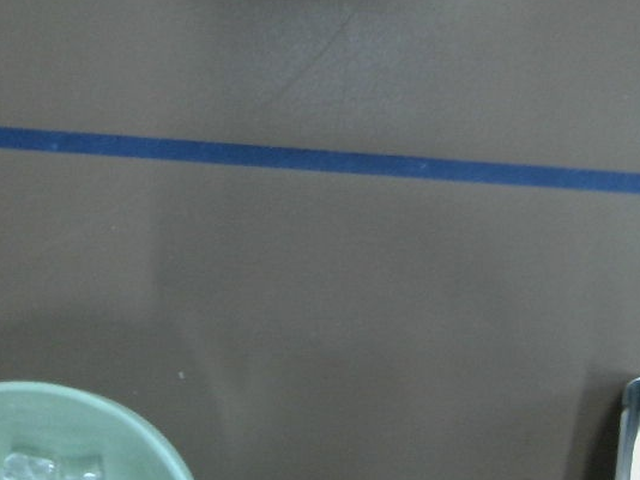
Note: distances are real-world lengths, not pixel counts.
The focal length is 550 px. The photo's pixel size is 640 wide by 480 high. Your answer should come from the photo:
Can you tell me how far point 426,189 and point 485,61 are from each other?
0.070m

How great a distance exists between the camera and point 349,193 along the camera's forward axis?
259 mm

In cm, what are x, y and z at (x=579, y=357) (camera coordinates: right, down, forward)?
(12.0, 5.4, 25.0)

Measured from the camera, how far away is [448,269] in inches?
10.04

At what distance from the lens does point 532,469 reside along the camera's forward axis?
244 millimetres

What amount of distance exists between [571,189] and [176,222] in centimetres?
18.5

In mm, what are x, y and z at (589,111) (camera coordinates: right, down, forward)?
(130, -62, 264)

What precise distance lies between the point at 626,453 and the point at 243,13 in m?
0.261

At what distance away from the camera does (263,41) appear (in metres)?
0.267

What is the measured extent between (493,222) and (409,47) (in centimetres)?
9.3

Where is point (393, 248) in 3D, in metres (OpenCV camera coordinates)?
(0.034, 0.004, 0.256)

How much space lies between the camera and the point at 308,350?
0.250 meters

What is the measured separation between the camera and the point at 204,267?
0.254m

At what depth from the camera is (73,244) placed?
0.255 metres

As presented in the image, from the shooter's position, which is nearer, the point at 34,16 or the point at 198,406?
the point at 198,406

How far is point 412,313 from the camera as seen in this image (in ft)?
0.828

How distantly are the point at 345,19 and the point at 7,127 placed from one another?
16.5 cm

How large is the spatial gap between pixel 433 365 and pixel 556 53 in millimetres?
162

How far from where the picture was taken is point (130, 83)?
264 millimetres
